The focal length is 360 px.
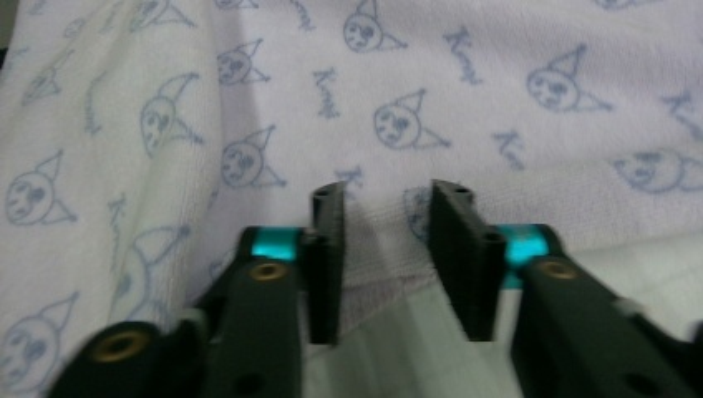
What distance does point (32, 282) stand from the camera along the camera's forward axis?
0.427 ft

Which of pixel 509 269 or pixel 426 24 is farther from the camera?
pixel 426 24

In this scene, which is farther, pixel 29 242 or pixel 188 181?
pixel 29 242

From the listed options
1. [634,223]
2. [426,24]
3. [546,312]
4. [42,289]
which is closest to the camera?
[546,312]

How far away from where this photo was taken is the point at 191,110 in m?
0.136

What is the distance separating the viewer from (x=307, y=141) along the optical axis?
14.9 centimetres

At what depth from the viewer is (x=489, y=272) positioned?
75 millimetres

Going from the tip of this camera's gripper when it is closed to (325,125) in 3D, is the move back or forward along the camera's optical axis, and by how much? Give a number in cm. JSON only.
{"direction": "forward", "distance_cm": 4.0}

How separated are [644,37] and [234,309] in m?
0.169

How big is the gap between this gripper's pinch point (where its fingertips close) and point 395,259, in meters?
0.016

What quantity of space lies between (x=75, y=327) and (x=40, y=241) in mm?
45

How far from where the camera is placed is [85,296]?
12.7 centimetres

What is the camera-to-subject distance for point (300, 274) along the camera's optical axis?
0.254 ft

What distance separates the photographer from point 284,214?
137mm

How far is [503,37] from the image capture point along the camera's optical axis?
14.8cm

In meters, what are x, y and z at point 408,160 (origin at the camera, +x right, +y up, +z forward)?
(0.022, 0.015, 0.137)

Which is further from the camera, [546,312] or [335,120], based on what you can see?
[335,120]

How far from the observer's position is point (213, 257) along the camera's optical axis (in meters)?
0.131

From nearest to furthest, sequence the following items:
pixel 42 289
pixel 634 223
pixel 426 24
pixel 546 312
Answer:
pixel 546 312 → pixel 634 223 → pixel 42 289 → pixel 426 24

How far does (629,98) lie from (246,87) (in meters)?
0.157

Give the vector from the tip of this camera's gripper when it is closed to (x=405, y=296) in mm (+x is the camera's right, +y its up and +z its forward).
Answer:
(8, -24, 2)

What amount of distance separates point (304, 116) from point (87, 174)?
97mm

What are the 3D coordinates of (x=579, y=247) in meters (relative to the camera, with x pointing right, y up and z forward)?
(0.068, -0.015, 0.107)

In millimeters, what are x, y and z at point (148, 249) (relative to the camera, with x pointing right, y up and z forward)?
(-57, -14, 101)

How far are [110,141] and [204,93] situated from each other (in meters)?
0.051

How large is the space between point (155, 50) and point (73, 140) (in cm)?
5.5

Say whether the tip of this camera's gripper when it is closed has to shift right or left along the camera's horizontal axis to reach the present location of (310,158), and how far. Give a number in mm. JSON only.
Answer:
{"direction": "left", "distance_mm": 25}
